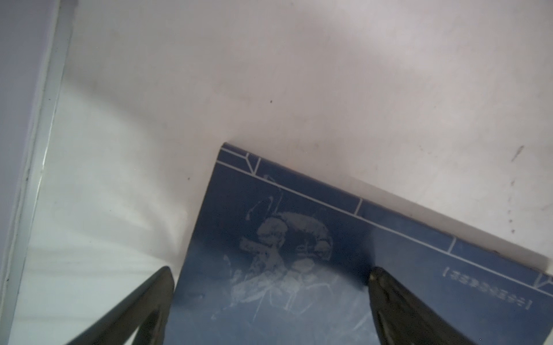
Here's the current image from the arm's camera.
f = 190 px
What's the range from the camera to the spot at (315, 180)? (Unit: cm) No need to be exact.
About 9 centimeters.
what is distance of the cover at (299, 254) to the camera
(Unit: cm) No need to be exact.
About 9 centimeters.
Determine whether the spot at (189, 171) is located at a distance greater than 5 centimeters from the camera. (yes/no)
Yes.
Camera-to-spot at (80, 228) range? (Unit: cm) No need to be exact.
About 10 centimeters.
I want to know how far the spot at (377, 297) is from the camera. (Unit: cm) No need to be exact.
About 9 centimeters.
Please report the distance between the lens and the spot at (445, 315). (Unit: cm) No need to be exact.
About 10 centimeters.
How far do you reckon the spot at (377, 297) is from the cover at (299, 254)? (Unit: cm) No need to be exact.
About 4 centimeters.
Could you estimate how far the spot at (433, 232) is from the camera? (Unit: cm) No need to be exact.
About 9 centimeters.
